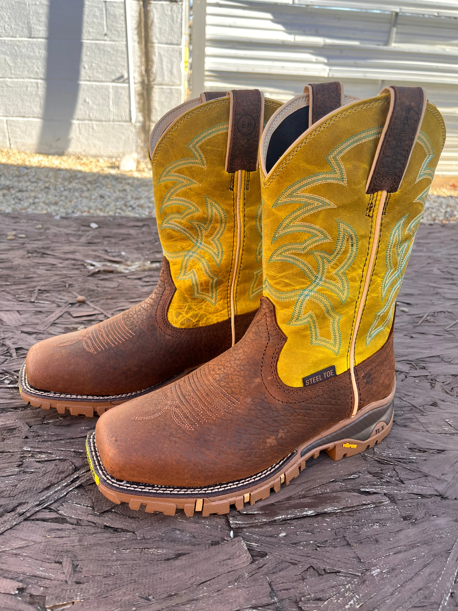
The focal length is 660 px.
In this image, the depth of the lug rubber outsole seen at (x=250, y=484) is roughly five hundred fifty millimetres.
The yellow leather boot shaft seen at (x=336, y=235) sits five hundred fourteen millimetres from the camera.
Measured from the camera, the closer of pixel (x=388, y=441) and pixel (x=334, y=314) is pixel (x=334, y=314).
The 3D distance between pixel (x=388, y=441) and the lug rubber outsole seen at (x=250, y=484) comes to one hundred fifty-nine millimetres.
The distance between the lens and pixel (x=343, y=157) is four hundred eighty-eight millimetres.
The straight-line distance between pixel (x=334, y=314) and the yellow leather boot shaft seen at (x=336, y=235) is seventy-one millimetres.
